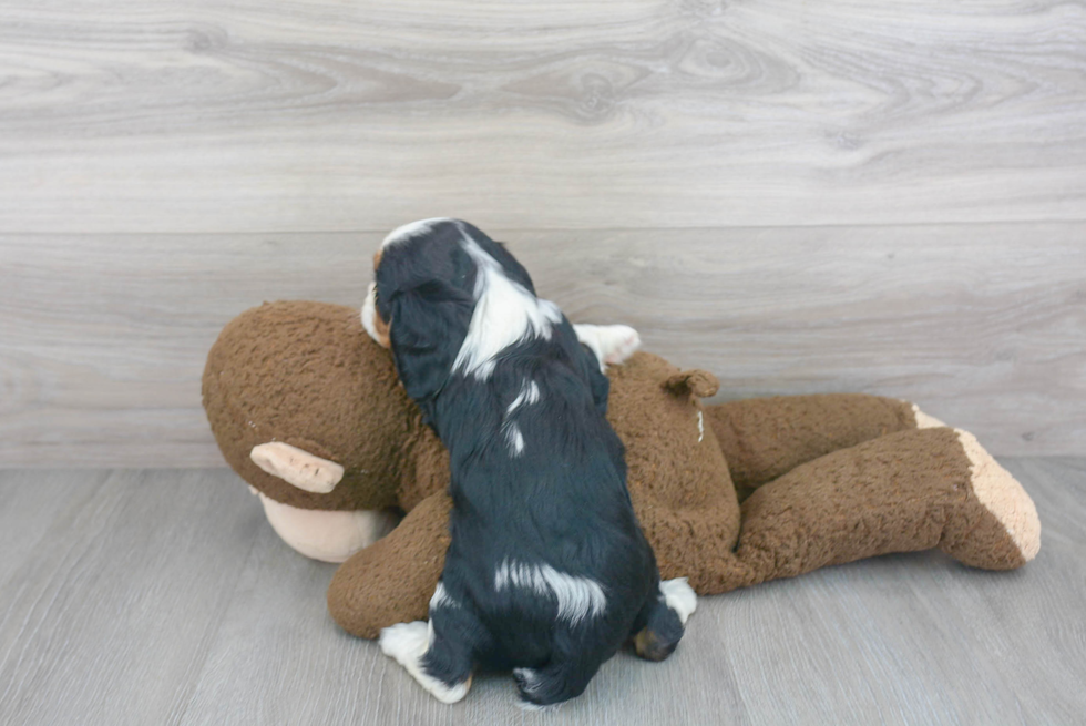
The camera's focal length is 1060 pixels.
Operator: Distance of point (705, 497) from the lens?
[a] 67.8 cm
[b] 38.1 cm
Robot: a
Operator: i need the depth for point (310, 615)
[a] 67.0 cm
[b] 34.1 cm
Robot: a
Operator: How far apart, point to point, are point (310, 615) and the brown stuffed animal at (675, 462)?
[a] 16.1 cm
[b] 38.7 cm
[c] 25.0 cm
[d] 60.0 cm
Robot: c
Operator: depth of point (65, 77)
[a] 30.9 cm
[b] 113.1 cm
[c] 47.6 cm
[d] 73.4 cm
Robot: d
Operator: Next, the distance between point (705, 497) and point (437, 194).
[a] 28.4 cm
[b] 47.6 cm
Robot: a
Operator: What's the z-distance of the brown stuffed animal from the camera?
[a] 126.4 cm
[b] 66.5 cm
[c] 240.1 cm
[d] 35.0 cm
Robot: b
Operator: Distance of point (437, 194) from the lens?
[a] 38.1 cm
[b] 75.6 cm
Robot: b
